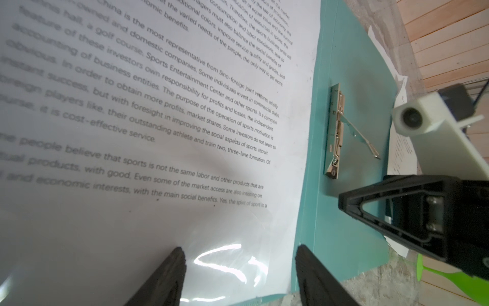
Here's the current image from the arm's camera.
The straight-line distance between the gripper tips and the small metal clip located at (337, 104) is 0.18 m.
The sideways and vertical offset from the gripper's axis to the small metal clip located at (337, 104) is 0.11 m right and 0.05 m up.
